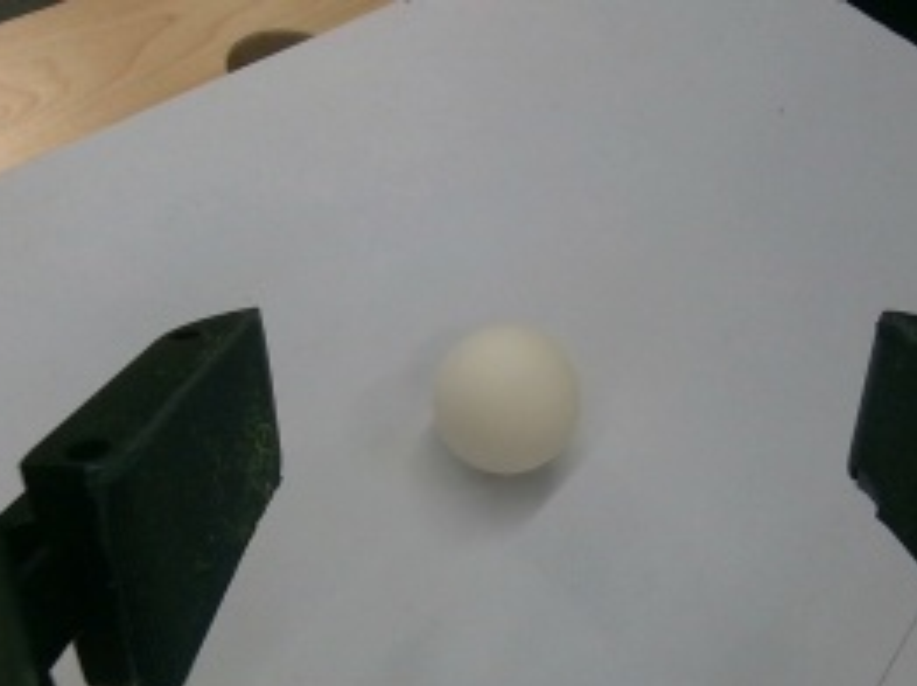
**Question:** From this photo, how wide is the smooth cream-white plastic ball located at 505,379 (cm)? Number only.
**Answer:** 3.7

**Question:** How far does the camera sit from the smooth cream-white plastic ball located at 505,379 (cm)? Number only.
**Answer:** 19.1

